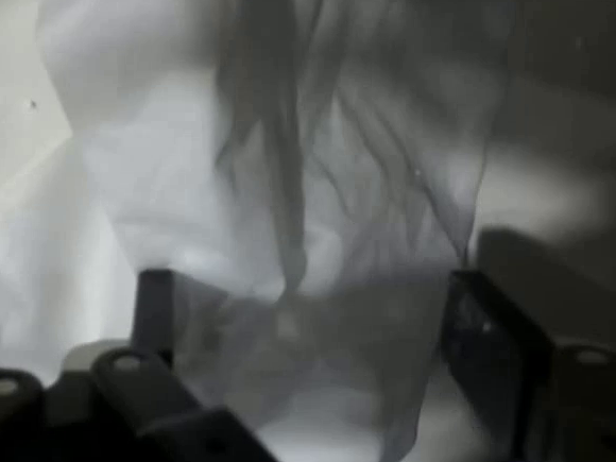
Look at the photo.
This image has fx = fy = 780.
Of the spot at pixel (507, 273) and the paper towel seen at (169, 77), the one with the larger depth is the spot at pixel (507, 273).
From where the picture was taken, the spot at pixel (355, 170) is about 181 mm away.
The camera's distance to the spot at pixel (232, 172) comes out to 163 mm.
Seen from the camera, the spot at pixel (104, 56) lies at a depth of 161 mm.
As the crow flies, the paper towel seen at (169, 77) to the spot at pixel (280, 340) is 62 mm.
